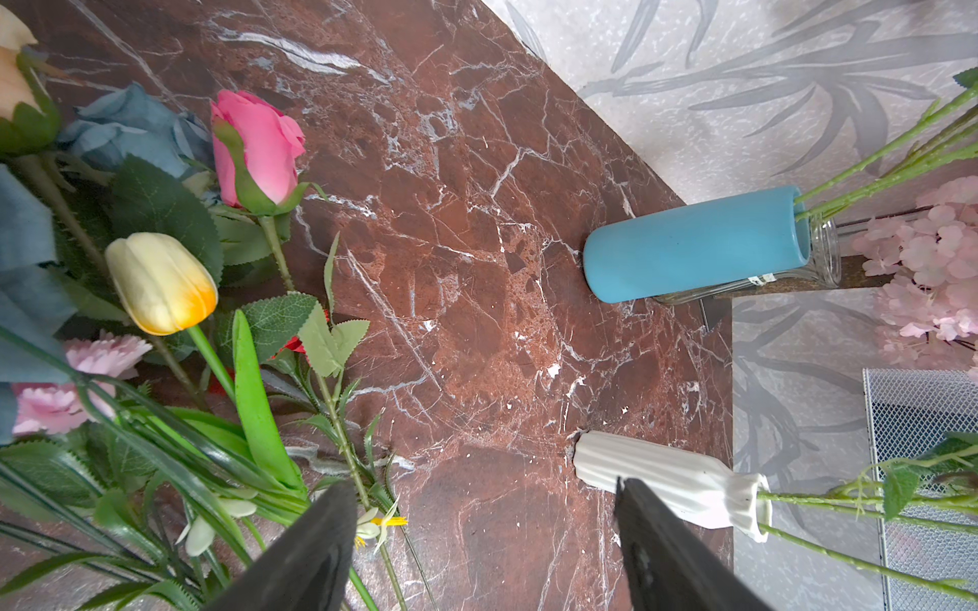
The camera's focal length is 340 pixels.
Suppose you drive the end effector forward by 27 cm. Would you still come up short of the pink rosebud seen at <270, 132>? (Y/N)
N
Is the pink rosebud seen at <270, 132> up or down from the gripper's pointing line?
It's up.
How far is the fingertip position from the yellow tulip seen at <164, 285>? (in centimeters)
Close to 16.6 cm.
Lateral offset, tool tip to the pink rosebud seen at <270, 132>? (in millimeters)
Close to 116 mm to the left.
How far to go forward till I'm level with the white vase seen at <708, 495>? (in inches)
5.3 in forward.
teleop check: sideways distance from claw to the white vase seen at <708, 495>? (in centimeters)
19.5 cm to the right, more or less.
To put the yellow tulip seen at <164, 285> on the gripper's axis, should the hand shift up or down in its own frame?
It's up in the gripper's frame.
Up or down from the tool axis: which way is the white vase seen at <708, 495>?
It's down.
